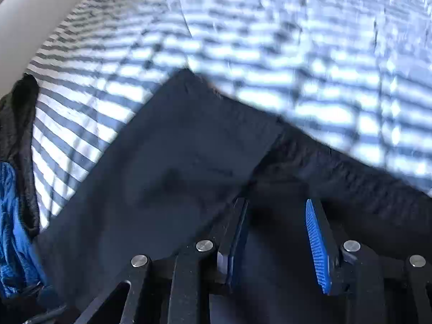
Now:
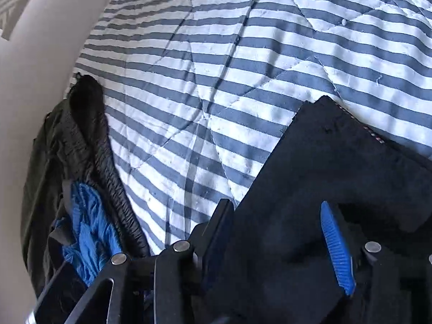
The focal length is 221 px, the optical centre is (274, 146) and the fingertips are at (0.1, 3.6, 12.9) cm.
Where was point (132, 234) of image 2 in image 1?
[30, 208]
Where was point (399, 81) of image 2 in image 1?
[250, 66]
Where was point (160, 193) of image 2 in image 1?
[53, 162]
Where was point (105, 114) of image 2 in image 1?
[35, 107]
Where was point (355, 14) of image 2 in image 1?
[227, 20]
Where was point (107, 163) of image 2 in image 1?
[27, 146]
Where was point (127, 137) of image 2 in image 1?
[44, 123]
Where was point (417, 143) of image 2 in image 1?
[262, 104]
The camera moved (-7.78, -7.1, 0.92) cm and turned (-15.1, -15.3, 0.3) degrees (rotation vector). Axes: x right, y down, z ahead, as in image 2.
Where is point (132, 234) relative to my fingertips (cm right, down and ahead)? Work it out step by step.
In image 1: (30, 208)
Lens distortion: too large to triangulate
Depth ≈ 18.8 cm
Right of the camera ≈ -15.4 cm
Down from the camera ≈ 9.6 cm
Offset = (right, down, depth) - fingertips = (-15.4, 9.6, 18.8) - (0.1, 3.6, 12.9) = (-15.5, 6.0, 5.9) cm
Between the fingers? no
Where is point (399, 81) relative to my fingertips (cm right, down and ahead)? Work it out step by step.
In image 1: (250, 66)
Lens distortion: large, but it mostly cancels out here
Corrected for the turn = (250, 66) rotated by (15.1, 15.3, -0.3) degrees = (310, -10)
Disparity in y = -10 - 81 = -91 px
Pixels from centre = -10 - 146 = -156 px
Depth = (focal length * move down - pixels from centre * move ahead) / disparity = (221 * (-7.1) - (-156) * 0.92) / (-91) = (-1569.1 - (-143.52)) / (-91) = -1425.58 / (-91) = 15.7 cm
Right of the camera ≈ 10.4 cm
Down from the camera ≈ -5.4 cm
Offset = (right, down, depth) - fingertips = (10.4, -5.4, 15.7) - (0.1, 3.6, 12.9) = (10.3, -9.0, 2.8) cm
Between the fingers? no
